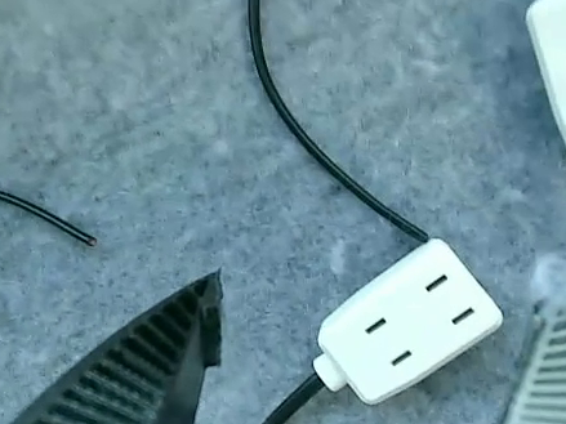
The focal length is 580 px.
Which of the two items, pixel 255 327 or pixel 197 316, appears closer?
pixel 197 316

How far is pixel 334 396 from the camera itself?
19.6 cm

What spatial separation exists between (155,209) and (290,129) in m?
0.055

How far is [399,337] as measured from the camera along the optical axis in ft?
0.560

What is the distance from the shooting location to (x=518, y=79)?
0.182 m

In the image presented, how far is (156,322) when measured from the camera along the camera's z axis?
11.2 centimetres

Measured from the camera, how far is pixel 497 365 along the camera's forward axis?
0.618 feet

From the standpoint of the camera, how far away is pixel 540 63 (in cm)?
16.5

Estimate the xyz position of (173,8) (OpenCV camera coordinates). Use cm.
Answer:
(-3.7, -6.9, 19.7)

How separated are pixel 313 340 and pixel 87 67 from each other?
4.86 inches

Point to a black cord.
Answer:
(386, 212)

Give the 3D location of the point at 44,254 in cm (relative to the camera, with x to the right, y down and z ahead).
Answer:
(-8.7, 1.6, 20.9)

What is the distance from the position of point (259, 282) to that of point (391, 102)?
0.073m

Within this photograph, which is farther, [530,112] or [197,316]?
[530,112]

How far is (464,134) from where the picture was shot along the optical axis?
18.5 centimetres

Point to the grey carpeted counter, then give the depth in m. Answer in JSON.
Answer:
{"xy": [34, 57], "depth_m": 0.206}

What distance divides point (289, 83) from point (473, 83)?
0.057 m

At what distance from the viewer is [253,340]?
0.200 m
